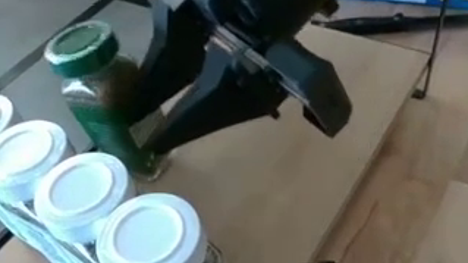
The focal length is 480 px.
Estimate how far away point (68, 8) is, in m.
2.180
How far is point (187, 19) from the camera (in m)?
0.291
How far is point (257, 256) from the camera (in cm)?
31.2
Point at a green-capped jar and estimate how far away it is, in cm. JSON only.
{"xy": [99, 72], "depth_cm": 28.4}
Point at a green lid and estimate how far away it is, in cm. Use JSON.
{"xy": [82, 46], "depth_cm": 28.0}
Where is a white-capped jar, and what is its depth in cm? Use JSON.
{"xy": [162, 262], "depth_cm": 19.0}
